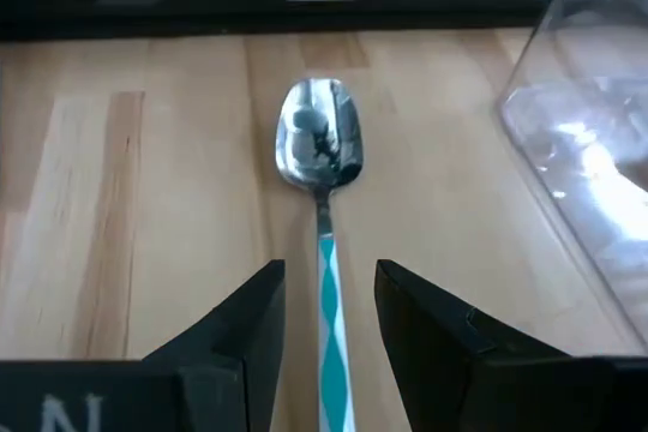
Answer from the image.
1. how far left-right is the silver spoon at pixel (323, 156) relative to the hand
left by 0.2 centimeters
2. What is the projected distance from the fingertips to the silver spoon at pixel (323, 156) along the approach direction?
Options: 7.0 centimeters | 4.2 centimeters | 11.8 centimeters
7.0 centimeters
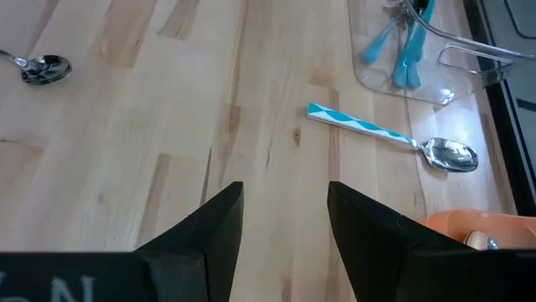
3. how far left-right is the blue-patterned spoon at pixel (385, 133) relative to the hand
Options: left by 11.9 centimeters | right by 11.9 centimeters
right by 11.9 centimeters
4. What is the projected distance from the fingertips to the blue-patterned spoon at pixel (385, 133) along the approach direction?
Options: 18.7 centimeters | 12.8 centimeters | 8.8 centimeters | 27.3 centimeters
18.7 centimeters
